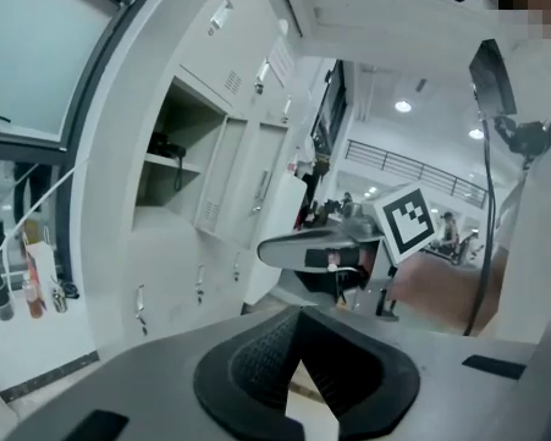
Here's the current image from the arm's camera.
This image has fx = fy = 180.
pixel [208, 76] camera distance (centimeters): 45.0
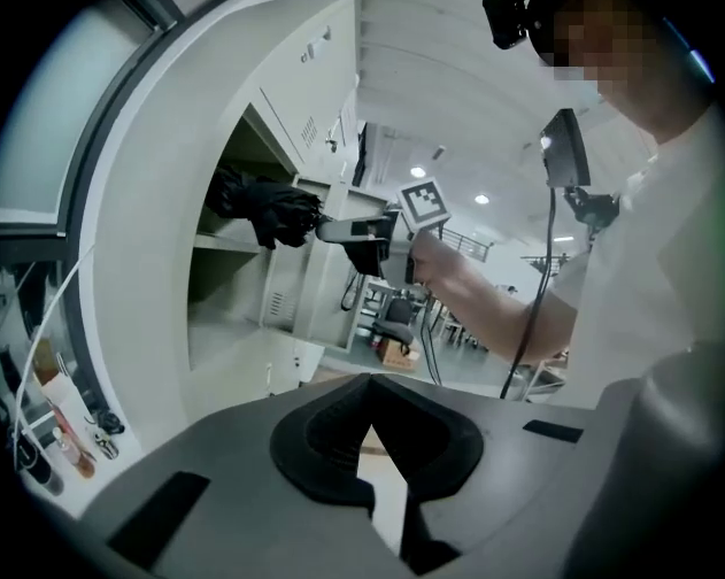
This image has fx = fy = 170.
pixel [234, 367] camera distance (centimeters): 32.6
